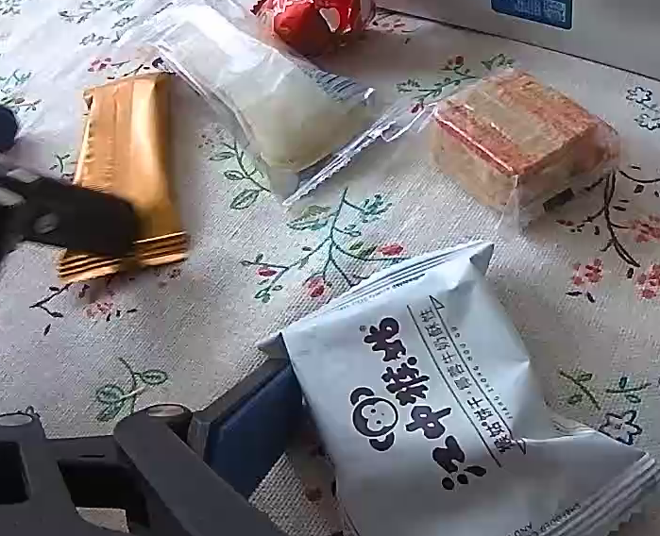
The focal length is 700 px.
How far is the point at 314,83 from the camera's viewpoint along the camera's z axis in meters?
0.217

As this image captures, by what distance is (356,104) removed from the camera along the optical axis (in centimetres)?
21.6

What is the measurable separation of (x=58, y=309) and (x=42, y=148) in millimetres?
86

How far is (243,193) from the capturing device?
0.724 ft

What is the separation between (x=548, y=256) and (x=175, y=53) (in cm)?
15.2

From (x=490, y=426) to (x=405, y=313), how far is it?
1.13 inches

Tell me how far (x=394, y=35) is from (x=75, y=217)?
14.5 cm

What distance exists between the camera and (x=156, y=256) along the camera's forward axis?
0.208 meters

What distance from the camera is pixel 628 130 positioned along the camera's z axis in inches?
7.96

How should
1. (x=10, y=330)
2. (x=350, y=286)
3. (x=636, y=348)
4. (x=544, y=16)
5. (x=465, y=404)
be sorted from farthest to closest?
1. (x=544, y=16)
2. (x=10, y=330)
3. (x=350, y=286)
4. (x=636, y=348)
5. (x=465, y=404)

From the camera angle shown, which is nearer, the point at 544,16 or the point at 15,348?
the point at 15,348

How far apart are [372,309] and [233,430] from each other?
42 millimetres

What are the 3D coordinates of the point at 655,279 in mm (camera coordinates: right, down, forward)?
(83, 4, 167)

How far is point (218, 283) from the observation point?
7.80 inches

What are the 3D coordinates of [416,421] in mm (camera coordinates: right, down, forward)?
(15, 28, 128)

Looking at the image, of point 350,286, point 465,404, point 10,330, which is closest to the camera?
point 465,404

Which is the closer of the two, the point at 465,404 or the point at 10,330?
the point at 465,404

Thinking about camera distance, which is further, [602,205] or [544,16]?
[544,16]

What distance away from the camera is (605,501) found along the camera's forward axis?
115 millimetres

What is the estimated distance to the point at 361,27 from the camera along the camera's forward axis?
242 millimetres

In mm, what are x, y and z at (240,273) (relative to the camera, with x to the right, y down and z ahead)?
(-26, 2, 199)

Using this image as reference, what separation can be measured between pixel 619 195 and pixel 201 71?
0.144 metres

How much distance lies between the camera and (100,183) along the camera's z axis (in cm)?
22.3
